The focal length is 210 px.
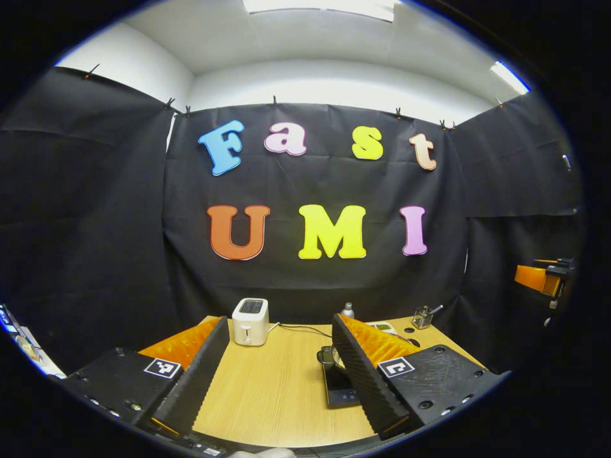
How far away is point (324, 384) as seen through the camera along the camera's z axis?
1.353 feet

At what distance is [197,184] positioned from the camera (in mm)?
963

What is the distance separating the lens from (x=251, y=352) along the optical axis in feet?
1.881

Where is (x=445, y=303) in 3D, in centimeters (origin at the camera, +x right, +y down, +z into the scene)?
(96.1, 55.0, 104.7)

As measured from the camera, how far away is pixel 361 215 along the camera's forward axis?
41.23 inches

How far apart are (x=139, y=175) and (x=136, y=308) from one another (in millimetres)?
712

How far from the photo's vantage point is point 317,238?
1016mm

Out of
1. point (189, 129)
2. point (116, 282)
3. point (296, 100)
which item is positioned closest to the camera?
point (116, 282)

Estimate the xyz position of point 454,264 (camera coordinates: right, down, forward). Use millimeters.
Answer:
(990, 252, 1059)

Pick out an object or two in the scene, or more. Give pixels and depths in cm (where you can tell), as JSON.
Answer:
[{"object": "glass jar", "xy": [422, 315]}, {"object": "pot", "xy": [329, 357]}, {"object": "white toaster", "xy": [250, 321], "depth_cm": 64.5}]

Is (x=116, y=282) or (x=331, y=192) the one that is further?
(x=331, y=192)

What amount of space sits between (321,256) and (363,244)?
231 millimetres

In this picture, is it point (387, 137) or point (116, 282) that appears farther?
point (387, 137)

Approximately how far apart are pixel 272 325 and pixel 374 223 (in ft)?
2.575

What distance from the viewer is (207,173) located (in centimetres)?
98.2

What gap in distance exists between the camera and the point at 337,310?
0.993m

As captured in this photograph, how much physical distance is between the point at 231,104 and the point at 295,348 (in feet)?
5.305

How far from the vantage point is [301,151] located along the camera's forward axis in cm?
104.9
